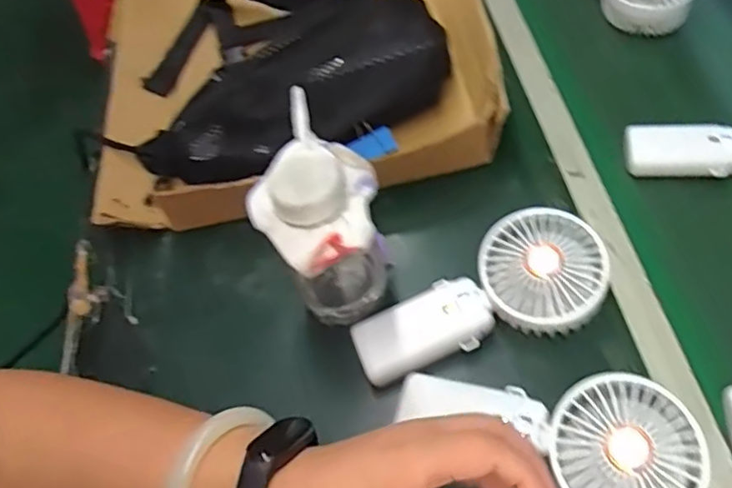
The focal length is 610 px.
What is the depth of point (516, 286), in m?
0.416
